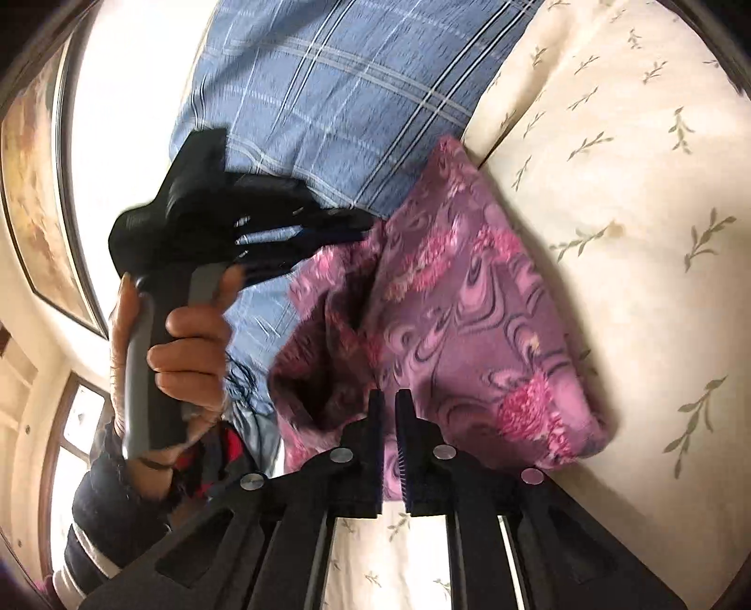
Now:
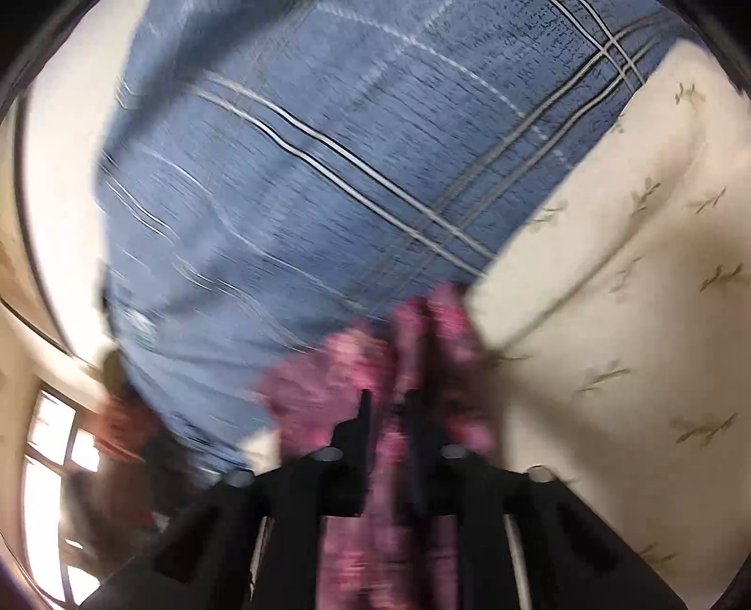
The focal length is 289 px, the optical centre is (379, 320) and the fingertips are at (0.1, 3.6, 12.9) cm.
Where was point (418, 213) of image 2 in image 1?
[423, 91]
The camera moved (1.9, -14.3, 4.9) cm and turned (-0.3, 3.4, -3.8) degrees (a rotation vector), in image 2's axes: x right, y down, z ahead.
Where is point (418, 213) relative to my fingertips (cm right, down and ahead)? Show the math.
Same point in image 1: (423, 91)
Lens distortion: too large to triangulate
Estimated depth ≈ 14.5 cm
Right of the camera ≈ 2.1 cm
Down from the camera ≈ -5.7 cm
Offset = (right, down, depth) - fingertips = (2.1, -5.7, 14.5) - (0.1, 3.6, 12.9) = (2.0, -9.3, 1.6) cm
Would closing now pinch that exact spot? no
